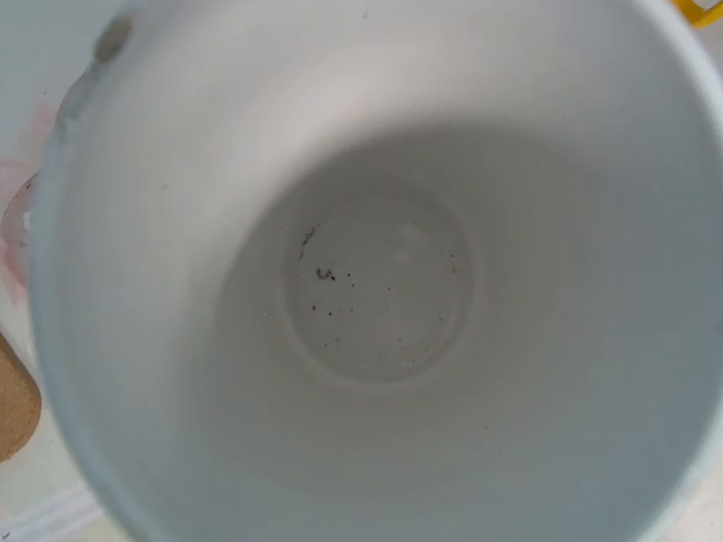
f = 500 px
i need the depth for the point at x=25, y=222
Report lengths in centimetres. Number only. 26.5
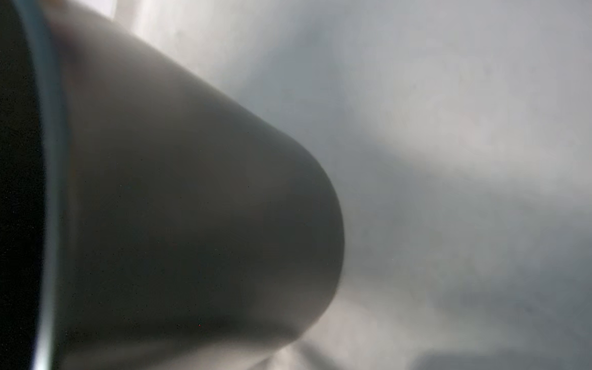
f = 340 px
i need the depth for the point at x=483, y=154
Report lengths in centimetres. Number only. 10.7
